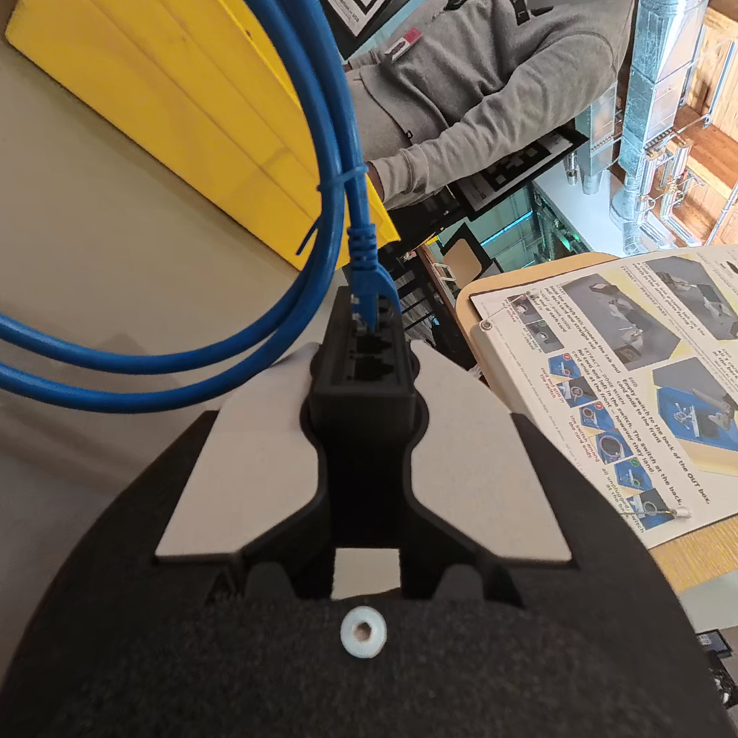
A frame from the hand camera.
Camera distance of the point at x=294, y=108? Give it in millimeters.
That's 249 mm.

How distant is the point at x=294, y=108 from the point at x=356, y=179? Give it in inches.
I'd say 8.0 in.

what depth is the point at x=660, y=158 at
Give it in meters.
Somewhere near 3.699 m.

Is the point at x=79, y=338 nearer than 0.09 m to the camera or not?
No

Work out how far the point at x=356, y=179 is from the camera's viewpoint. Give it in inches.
3.7 in, roughly.

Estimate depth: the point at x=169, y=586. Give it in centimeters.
I'd say 5.7 cm.

